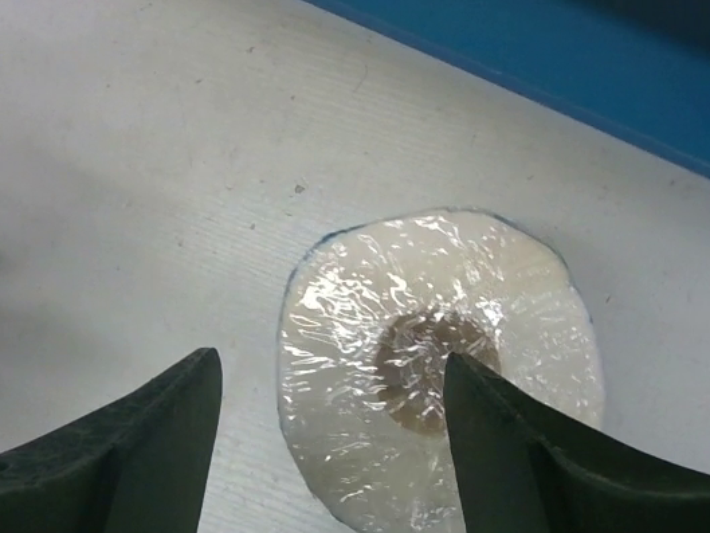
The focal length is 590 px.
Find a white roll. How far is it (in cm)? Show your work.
Position in the image: (423, 286)
Edge pixels: (278, 406), (595, 343)
Span in pixels = √((595 − 278)² + (406 − 343)²) = 323 px
Physical span ≈ 8.9 cm
Distance = focal length × physical span / span in pixels = 590 × 8.9 / 323 = 16.3 cm
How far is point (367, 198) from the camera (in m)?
0.31
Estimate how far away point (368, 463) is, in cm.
15.2
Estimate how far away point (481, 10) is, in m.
0.30
